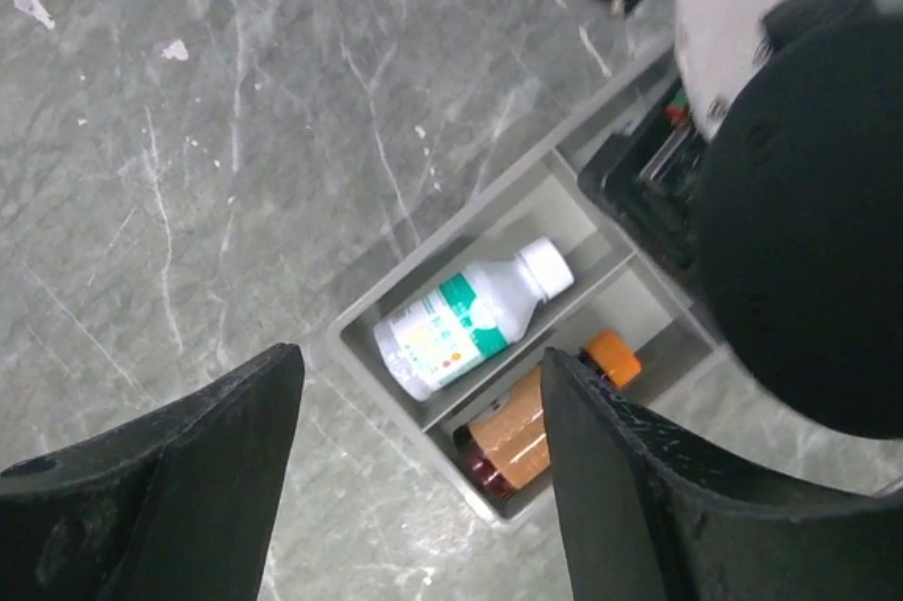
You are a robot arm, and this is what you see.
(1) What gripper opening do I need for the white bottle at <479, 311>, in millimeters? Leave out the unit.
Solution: 42
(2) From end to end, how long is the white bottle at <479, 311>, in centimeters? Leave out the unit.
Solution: 10.1
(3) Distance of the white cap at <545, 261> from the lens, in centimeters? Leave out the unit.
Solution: 30.1
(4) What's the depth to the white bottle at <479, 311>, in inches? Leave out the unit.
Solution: 11.6
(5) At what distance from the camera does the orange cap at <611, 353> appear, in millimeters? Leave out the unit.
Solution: 308
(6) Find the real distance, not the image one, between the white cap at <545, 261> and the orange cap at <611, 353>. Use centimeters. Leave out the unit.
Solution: 5.8
